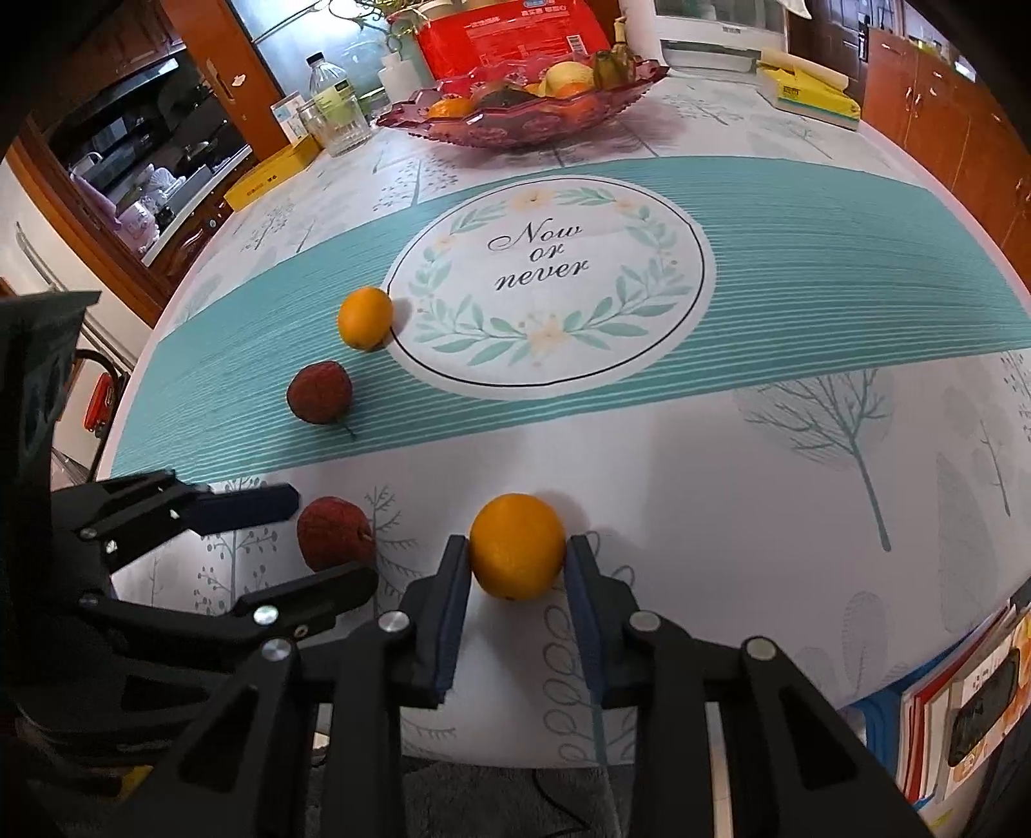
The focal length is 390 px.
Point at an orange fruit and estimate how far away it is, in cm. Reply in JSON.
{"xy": [517, 536], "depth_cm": 11.4}
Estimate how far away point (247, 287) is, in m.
0.310
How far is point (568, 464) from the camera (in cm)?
15.4
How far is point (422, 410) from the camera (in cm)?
18.1
